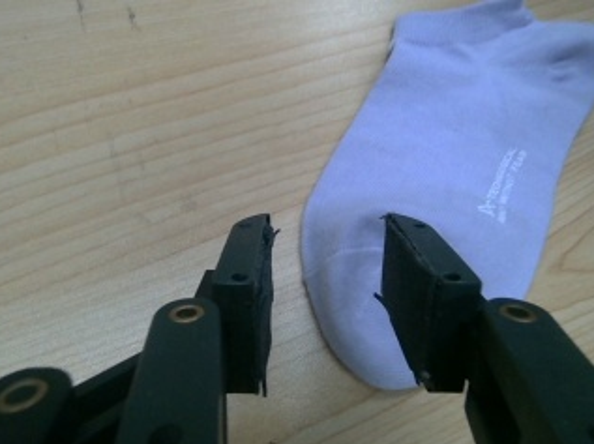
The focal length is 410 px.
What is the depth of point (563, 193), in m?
0.160
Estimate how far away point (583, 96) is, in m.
0.179
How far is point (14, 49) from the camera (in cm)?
16.8
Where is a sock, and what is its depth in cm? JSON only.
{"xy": [448, 158], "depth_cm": 15.9}
